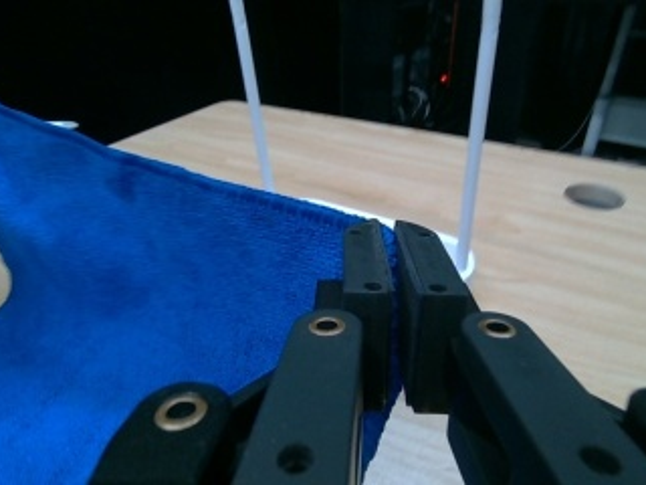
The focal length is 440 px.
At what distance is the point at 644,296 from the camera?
0.893 feet

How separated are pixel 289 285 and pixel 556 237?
265mm

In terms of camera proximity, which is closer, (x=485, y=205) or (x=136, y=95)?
(x=485, y=205)

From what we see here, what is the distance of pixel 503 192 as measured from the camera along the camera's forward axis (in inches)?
15.74

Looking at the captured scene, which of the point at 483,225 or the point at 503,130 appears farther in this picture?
the point at 503,130

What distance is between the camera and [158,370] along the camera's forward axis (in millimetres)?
204

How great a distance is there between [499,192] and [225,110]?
0.448 m

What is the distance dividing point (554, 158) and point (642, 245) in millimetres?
163

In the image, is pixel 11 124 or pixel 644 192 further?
pixel 644 192

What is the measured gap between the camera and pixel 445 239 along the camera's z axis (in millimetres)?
303

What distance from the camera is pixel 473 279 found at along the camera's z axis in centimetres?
30.1

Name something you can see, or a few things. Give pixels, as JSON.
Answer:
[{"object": "cloth", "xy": [126, 283]}]

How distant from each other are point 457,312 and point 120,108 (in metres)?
1.384

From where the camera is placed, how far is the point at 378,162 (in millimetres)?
475

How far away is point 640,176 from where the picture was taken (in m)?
0.403

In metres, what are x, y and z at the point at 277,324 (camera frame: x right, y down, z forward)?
(-0.017, 0.030, 0.165)

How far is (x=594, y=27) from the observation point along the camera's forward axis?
5.153ft

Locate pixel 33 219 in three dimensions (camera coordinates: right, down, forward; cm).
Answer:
(-14.3, -1.2, 22.6)
